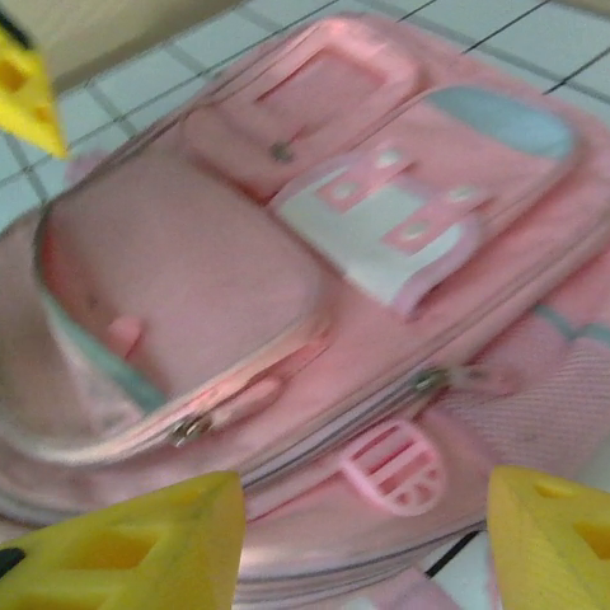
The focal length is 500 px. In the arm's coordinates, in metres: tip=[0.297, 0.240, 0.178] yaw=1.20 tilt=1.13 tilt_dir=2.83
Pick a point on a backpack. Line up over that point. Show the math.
Backpack: pixel (379, 273)
Spot straight below the gripper: below the picture
Error right in the picture ≈ 0.000 m
Error up in the picture ≈ 0.130 m
Picture right, in the arm's axes = (cos(yaw), sin(yaw)) = (cos(1.20), sin(1.20)) = (0.362, 0.932)
Picture up, in the arm's axes = (-sin(yaw), cos(yaw)) = (-0.932, 0.362)
Move = error right × picture right + error up × picture up = 0.000 × (0.362, 0.932) + 0.130 × (-0.932, 0.362) = (-0.121, 0.047) m
Target = tip + move = (0.297, 0.240) + (-0.121, 0.047) = (0.176, 0.287) m
Distance to move = √((-0.121)² + 0.047²) = 0.130 m
Lined up before the move (within 0.02 m)? 0.130 ≥ 0.02, so no
